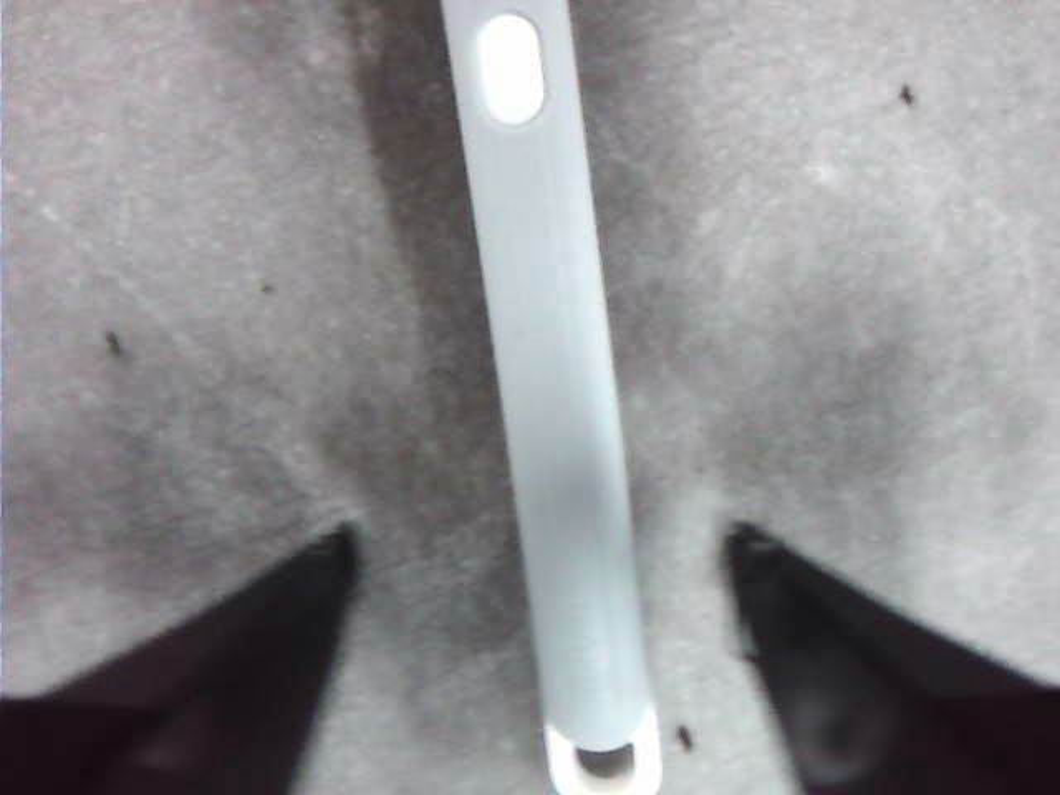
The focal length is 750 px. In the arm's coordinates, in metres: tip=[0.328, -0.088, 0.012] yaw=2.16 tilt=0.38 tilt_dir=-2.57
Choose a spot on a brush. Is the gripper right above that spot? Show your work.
Brush: at (555, 431)
Spot straight below the gripper: (542, 550)
Offset right in the image ≈ 0.002 m
Offset up in the image ≈ 0.021 m
Image right, in the arm's axes = (cos(yaw), sin(yaw)) = (cos(2.16), sin(2.16)) = (-0.556, 0.831)
Image up, in the arm's axes = (-sin(yaw), cos(yaw)) = (-0.831, -0.556)
Move = offset right × image right + offset up × image up = 0.002 × (-0.556, 0.831) + 0.021 × (-0.831, -0.556) = (-0.019, -0.010) m
New position = tip + move = (0.328, -0.088) + (-0.019, -0.010) = (0.309, -0.098) m
Length of the move = √((-0.019)² + (-0.010)²) = 0.021 m
Lined up (within 0.02 m)? 0.021 ≥ 0.02, so no
